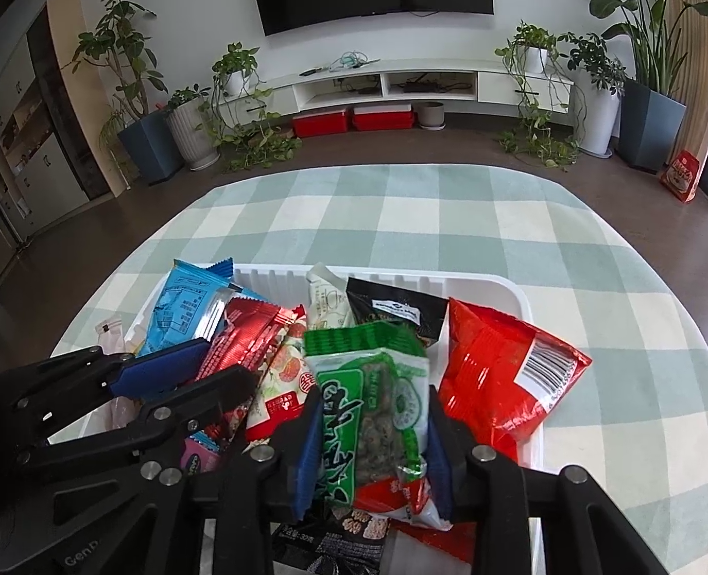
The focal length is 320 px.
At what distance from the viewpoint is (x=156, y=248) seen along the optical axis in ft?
1.08

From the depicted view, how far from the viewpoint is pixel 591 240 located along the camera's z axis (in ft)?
0.72

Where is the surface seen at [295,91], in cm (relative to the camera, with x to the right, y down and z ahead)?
(-34.3, -112.5, 153.6)

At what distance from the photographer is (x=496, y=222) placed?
0.828 ft

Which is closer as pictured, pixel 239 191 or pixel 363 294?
pixel 363 294

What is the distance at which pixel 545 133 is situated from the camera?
1.30 metres

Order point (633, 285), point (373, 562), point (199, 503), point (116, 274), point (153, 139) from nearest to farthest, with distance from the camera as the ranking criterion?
point (199, 503) < point (373, 562) < point (633, 285) < point (116, 274) < point (153, 139)

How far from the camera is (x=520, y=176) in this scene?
287 mm

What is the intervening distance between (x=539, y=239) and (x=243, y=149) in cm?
199.4

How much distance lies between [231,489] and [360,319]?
10.5 cm

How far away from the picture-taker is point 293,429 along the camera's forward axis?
0.09 metres

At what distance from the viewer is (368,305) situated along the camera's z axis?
155 mm

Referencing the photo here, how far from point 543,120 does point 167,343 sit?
1786 millimetres

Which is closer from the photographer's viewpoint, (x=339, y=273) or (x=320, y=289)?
(x=320, y=289)

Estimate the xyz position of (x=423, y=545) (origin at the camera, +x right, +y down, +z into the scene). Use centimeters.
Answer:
(3.1, 11.9, 10.7)

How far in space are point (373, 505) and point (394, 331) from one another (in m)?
0.07

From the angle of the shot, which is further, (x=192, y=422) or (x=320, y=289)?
(x=320, y=289)

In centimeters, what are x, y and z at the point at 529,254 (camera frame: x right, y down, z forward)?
(13.9, -2.9, 22.3)

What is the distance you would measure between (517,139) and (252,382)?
1.79 metres

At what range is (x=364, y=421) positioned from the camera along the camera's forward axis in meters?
0.10

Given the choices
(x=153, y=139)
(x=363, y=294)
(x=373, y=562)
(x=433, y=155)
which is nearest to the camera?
(x=373, y=562)

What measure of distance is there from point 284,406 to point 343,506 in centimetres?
5.1

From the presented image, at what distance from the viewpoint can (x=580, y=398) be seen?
0.14m
